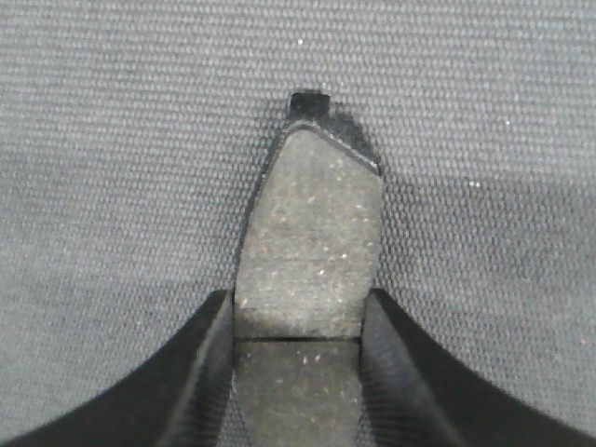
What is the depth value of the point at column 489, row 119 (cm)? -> 11.7
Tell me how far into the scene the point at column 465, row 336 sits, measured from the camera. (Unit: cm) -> 13.0
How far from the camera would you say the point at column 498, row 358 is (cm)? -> 13.1
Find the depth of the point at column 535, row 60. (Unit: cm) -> 11.3
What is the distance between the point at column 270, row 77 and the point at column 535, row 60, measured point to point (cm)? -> 6.6
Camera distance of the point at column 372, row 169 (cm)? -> 10.5
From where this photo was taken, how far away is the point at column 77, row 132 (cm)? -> 13.2
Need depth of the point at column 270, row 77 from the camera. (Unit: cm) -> 12.2
